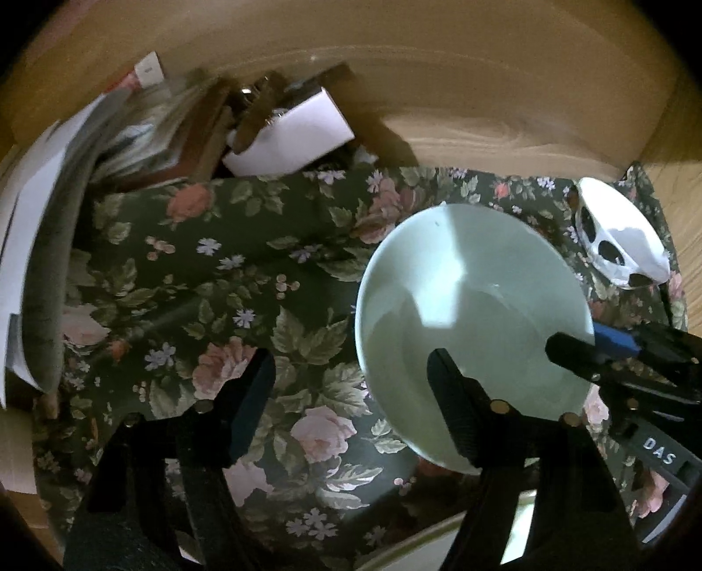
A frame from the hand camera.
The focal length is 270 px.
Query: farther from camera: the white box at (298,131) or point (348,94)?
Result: Point (348,94) lies farther out.
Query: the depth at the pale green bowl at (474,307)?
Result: 14.8 cm.
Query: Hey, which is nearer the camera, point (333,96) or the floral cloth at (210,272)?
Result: The floral cloth at (210,272) is nearer.
